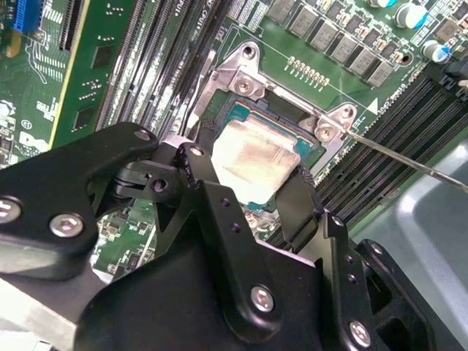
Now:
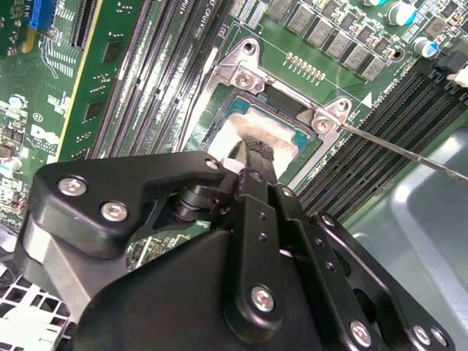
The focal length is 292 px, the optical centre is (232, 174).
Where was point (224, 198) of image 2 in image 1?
moved
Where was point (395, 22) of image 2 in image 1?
[405, 24]
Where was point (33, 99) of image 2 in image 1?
[21, 106]
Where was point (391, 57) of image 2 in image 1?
[399, 61]
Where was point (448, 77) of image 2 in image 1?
[460, 83]
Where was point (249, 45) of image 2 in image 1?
[249, 49]
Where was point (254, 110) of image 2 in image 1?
[254, 117]
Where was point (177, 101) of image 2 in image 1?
[172, 107]
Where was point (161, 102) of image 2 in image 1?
[156, 108]
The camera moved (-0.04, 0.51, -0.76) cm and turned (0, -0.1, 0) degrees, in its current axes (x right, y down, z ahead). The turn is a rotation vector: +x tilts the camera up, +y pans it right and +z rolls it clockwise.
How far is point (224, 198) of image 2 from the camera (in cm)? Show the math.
Same point in image 1: it moved, so can't triangulate
Depth by eye ~ 11.2 cm
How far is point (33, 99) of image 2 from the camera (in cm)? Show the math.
Same point in image 1: (21, 106)
Lens distortion: small
Corrected for the turn = (21, 106) rotated by (0, 0.1, 0) degrees = (22, 106)
Shift in x = 22 - 33 = -11 px
Pixels from centre = 22 - 232 = -210 px
Depth = (focal length * move right - pixels from centre * move ahead) / shift = (292 * (-0.04) - (-210) * (-0.76)) / (-11) = (-11.68 - 159.6) / (-11) = -171.28 / (-11) = 15.6 cm
